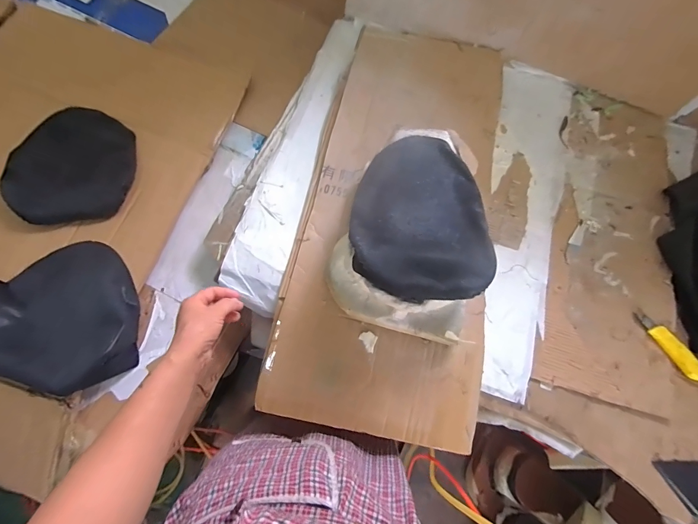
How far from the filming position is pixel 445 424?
62.0 cm

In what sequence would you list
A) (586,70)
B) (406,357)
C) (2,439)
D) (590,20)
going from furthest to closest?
(586,70), (590,20), (2,439), (406,357)

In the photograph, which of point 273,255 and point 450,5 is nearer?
point 273,255

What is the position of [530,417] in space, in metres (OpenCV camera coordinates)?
(0.319, 0.274, 0.640)

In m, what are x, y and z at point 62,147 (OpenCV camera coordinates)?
(-0.600, -0.239, 0.759)

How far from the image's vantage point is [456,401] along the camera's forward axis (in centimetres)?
62.5

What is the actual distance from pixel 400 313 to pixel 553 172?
497mm

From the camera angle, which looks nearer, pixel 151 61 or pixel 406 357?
pixel 406 357

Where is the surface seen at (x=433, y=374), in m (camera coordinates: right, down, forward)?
(0.148, 0.198, 0.637)

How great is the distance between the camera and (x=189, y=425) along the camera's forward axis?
27.83 inches

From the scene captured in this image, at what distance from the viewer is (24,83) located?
0.886 m

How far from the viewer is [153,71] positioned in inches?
34.39

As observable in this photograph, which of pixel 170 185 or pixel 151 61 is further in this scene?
pixel 151 61

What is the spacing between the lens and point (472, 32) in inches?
33.89

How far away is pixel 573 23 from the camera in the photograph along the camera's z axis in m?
0.792

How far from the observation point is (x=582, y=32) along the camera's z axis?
31.67 inches

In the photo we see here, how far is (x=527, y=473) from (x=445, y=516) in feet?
0.992

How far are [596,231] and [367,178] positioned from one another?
51.6 cm

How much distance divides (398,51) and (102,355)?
86.7 cm

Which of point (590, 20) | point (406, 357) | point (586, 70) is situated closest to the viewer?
point (406, 357)

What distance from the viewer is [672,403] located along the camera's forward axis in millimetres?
645

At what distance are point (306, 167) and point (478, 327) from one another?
463mm

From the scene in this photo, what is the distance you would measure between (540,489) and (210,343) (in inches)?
46.82
